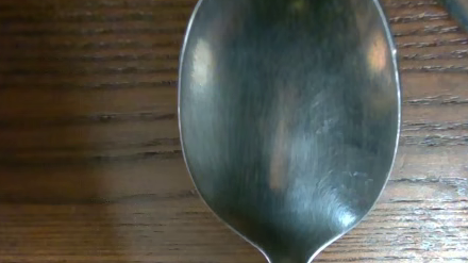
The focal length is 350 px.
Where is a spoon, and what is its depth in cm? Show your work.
Position in the image: (289, 105)
Edge pixels: (191, 175), (387, 175)
Span in the image = 387 - 191 = 196 px
True span ≈ 4.3 cm
Depth = focal length * true span / span in the image = 350 * 4.3 / 196 = 7.7 cm
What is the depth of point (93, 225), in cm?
8.9
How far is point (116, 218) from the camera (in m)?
0.088
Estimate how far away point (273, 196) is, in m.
0.077
